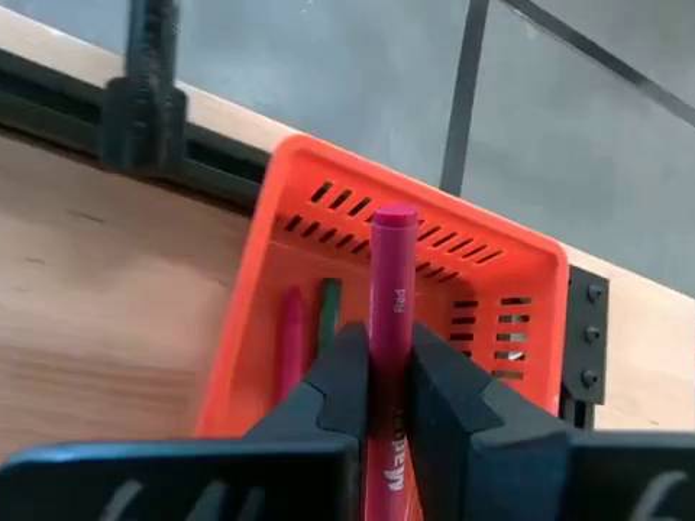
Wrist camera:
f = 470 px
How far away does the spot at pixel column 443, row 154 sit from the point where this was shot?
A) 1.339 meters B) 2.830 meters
A)
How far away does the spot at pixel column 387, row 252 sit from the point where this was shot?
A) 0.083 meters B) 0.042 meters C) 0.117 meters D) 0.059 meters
A)
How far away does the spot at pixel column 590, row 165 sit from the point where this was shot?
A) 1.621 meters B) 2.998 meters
A)
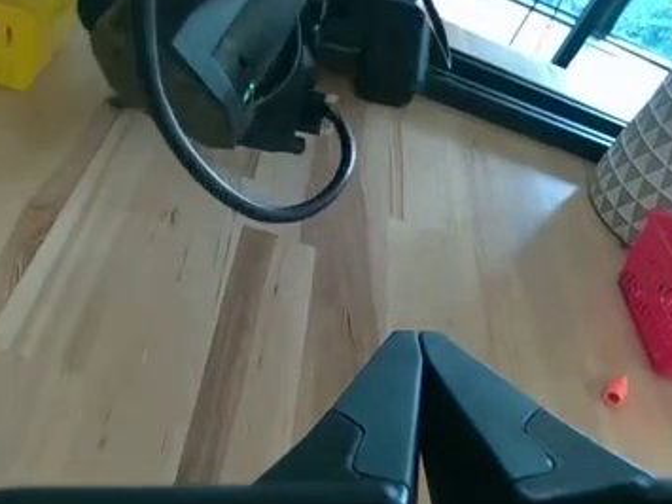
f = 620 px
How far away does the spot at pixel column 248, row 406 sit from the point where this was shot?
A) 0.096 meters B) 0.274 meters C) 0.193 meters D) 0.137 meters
B)
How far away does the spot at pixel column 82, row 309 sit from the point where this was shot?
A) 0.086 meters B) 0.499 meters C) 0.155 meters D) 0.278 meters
D)
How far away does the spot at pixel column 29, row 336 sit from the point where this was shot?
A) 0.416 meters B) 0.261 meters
B)
